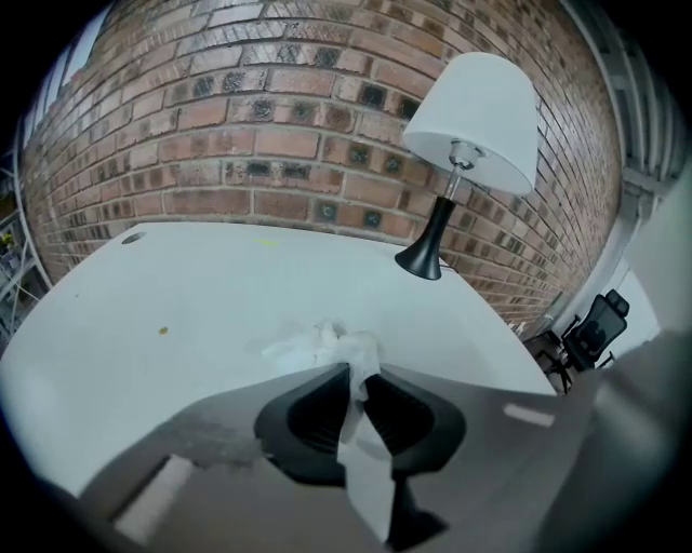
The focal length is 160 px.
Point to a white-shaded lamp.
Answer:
(474, 125)

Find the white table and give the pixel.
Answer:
(195,314)

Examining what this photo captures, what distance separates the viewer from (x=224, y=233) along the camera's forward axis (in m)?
0.253

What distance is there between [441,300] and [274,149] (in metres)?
0.391

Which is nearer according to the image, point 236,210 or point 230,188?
point 230,188

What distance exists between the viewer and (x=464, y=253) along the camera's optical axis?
438 millimetres

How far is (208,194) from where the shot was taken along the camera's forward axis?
25.4cm

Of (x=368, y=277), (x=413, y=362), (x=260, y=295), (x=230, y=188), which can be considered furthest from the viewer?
(x=230, y=188)

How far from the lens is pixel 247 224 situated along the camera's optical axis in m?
0.308

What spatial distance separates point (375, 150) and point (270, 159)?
200mm

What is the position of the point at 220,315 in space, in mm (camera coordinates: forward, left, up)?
(125, 120, -31)

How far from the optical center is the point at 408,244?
0.397 metres

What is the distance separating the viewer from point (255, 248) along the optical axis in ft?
0.763

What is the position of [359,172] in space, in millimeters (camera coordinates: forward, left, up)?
(286, -16, 216)

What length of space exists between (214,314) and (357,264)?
0.201 metres

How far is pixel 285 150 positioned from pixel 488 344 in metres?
0.447

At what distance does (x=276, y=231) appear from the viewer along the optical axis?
0.301 m

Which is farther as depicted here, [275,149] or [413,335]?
[275,149]

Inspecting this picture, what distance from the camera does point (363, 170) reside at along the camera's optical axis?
284 millimetres

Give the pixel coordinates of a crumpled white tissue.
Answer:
[321,347]
